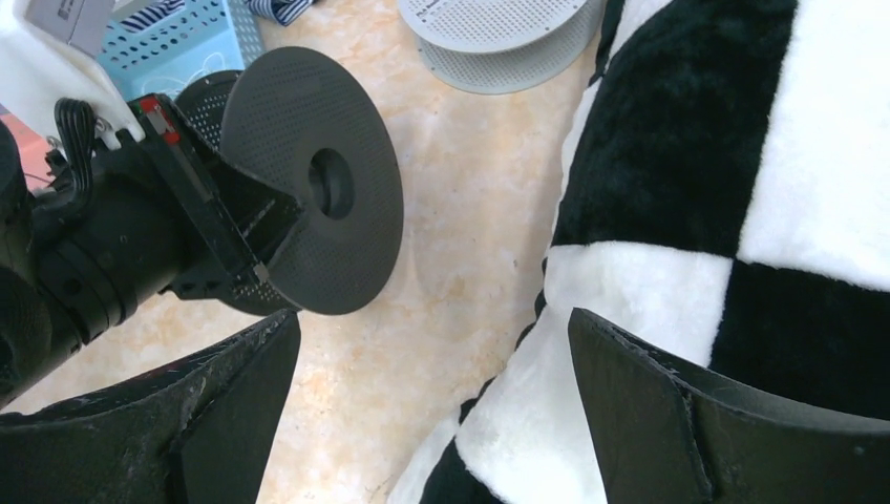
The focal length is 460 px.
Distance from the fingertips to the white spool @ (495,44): thirty-two centimetres.
